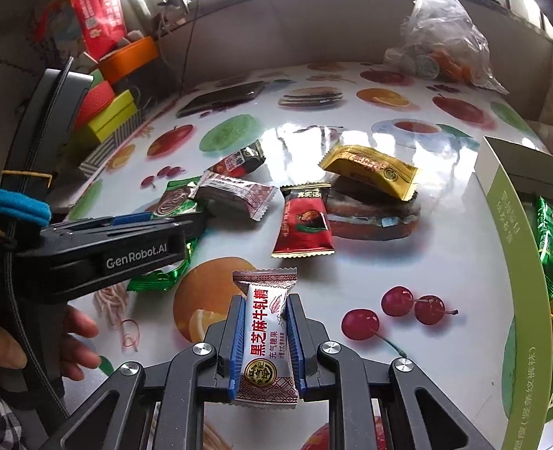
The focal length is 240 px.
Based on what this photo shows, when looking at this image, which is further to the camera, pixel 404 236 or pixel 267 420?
pixel 404 236

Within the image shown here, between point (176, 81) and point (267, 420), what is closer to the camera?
point (267, 420)

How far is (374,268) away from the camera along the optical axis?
0.134 meters

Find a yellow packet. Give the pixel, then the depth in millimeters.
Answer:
(371, 172), 163 millimeters

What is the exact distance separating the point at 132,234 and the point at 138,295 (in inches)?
4.05

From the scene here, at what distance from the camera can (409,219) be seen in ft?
0.490

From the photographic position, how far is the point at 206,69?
523 millimetres

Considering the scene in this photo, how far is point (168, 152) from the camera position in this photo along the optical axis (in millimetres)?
306

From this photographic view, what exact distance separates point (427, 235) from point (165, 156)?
321 millimetres

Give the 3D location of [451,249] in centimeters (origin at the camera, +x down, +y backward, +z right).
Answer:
(1.4, -12.7, 11.6)

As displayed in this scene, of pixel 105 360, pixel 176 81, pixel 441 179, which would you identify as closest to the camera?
pixel 105 360

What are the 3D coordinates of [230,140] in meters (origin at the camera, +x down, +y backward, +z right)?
(-0.104, -0.276, -0.054)

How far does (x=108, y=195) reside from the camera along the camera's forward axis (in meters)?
0.287

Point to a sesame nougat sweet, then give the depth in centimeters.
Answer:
[265, 334], 9.6 centimeters

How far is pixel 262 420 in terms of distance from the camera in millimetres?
94

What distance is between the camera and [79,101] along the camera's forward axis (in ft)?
0.223

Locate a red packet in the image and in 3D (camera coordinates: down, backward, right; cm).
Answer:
(304, 224), at (0.0, -15.0, 1.8)

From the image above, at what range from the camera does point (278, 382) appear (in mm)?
82

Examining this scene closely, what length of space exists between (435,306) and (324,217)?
89 millimetres

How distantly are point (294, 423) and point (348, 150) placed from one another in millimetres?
187
